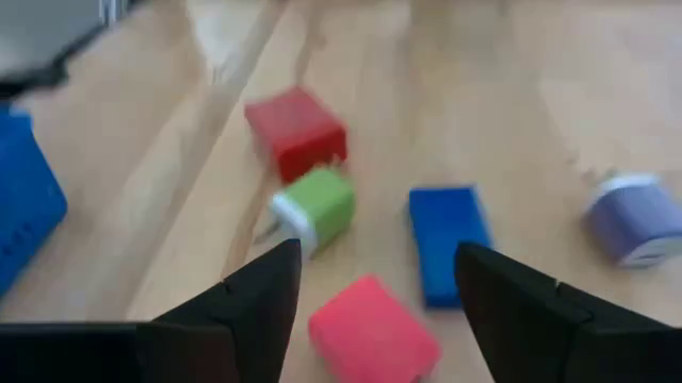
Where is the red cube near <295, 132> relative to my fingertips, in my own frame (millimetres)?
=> Shift 38 millimetres left, 18 millimetres up and 105 millimetres forward.
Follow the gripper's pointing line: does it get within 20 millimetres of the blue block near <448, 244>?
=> No.
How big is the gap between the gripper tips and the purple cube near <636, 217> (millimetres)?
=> Roughly 130 millimetres.
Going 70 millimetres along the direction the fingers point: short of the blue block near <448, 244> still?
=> No.
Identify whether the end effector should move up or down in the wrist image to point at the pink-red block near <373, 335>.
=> Down.
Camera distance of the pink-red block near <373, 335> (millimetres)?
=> Its depth is about 121 millimetres.
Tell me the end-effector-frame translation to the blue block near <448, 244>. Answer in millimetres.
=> The fingertips will meet the blue block near <448, 244> after a gripper-frame move of 39 millimetres right, 23 millimetres down and 47 millimetres forward.
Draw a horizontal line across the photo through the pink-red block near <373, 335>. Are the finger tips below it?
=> No.
